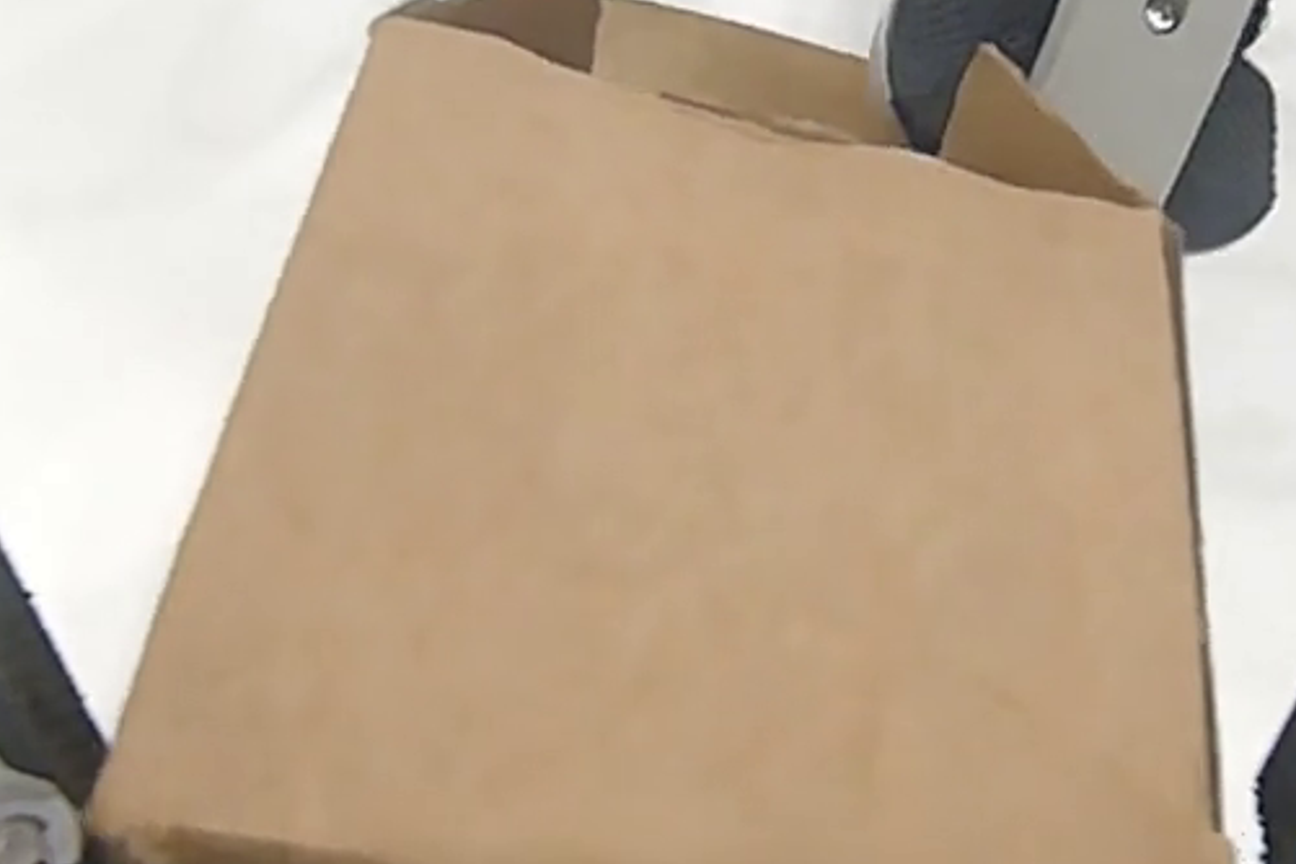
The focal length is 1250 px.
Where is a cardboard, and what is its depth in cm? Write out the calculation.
Pixel: (676, 642)
Opposite edges: (231, 414), (1209, 709)
Size in pixels = sqrt((1209 - 231)^2 + (709 - 414)^2) = 1022 px
Actual size ≈ 8.0 cm
Distance from the camera = focal length * actual size / size in pixels = 1250 * 8.0 / 1022 = 9.8 cm
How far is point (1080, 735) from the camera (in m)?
0.095
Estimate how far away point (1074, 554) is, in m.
0.104
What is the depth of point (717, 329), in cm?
10.4
